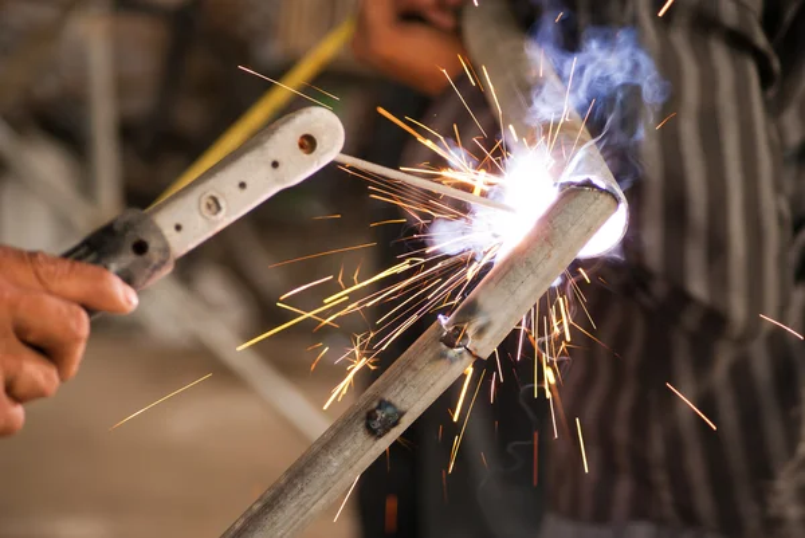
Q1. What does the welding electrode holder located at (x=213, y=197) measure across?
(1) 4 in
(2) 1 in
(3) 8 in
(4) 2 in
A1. 2

